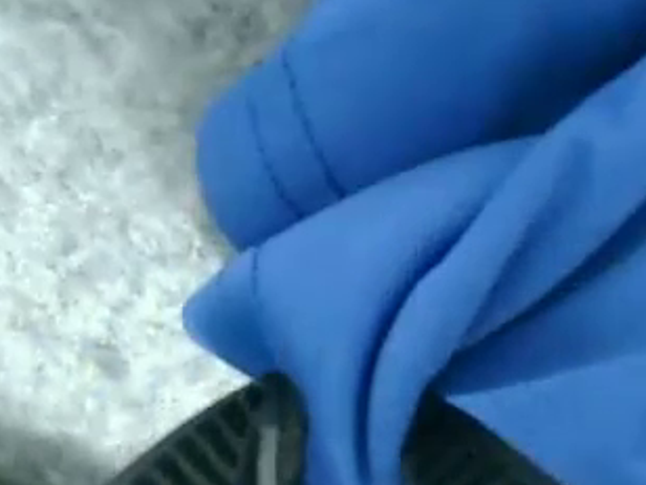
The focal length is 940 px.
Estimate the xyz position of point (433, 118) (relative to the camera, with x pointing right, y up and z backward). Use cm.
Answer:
(1.4, 1.6, -12.0)

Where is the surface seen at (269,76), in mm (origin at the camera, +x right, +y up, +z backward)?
(-7, 22, -126)

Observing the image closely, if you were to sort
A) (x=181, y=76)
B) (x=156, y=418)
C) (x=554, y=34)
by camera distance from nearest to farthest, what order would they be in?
1. (x=554, y=34)
2. (x=181, y=76)
3. (x=156, y=418)

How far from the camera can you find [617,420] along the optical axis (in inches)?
5.48

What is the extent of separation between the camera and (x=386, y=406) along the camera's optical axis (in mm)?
116

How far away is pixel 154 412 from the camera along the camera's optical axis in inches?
6.17

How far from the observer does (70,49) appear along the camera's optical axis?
0.137 meters

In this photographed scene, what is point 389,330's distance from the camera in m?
0.117

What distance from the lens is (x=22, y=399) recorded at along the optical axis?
6.21 inches

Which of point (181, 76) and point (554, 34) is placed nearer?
point (554, 34)

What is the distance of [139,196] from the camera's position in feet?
0.470

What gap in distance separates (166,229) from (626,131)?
7.0 cm

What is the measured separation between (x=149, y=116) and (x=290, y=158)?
25mm

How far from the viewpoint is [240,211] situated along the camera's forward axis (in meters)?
0.134

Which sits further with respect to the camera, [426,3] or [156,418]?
[156,418]

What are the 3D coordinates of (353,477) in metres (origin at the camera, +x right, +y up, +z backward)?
(0.004, -0.029, -0.118)

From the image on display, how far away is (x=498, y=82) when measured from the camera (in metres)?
0.118

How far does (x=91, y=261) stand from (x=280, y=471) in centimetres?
4.8

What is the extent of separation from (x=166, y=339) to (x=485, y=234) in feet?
0.201

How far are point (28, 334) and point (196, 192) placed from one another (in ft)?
0.122

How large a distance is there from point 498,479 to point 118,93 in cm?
7.6

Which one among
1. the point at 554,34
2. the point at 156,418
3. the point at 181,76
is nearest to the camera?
the point at 554,34

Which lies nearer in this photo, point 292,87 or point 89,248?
point 292,87
